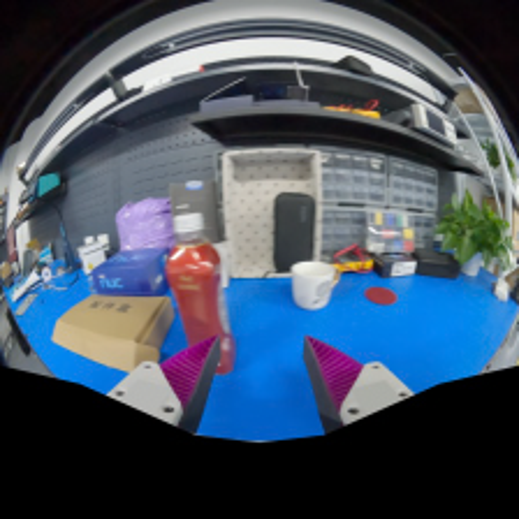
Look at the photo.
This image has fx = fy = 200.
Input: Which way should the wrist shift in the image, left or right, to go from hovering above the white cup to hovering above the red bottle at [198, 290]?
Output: Left.
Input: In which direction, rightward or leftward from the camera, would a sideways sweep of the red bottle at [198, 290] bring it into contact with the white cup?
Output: Rightward.
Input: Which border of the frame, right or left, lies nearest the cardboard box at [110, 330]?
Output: Left.
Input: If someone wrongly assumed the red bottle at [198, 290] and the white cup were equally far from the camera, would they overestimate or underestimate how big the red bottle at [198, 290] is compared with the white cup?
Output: Overestimate.
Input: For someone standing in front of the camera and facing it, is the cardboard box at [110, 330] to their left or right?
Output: Right.
